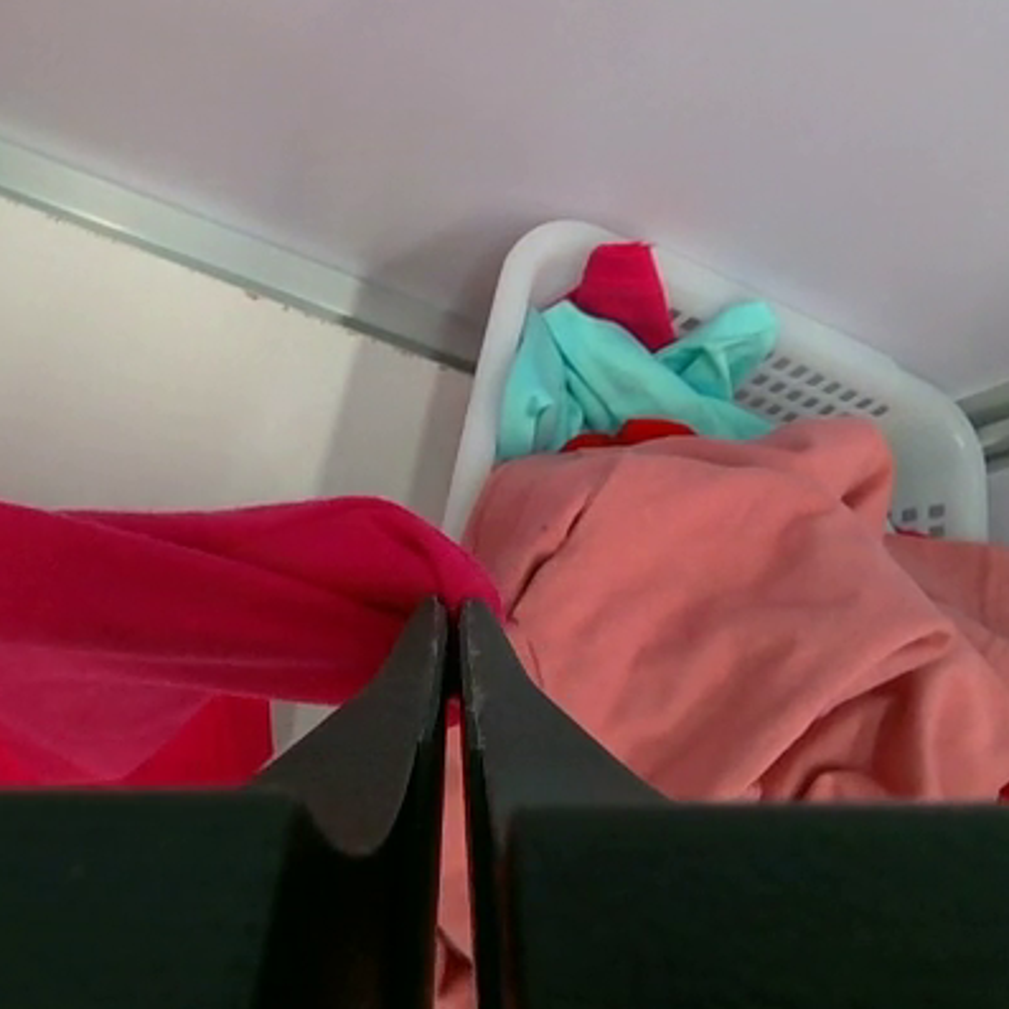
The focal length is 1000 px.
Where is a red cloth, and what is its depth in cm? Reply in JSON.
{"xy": [621, 291], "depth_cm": 40.5}
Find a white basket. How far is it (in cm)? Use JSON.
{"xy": [817, 369], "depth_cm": 45.7}
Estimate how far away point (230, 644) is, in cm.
15.3
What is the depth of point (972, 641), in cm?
37.3
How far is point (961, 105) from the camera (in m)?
0.32
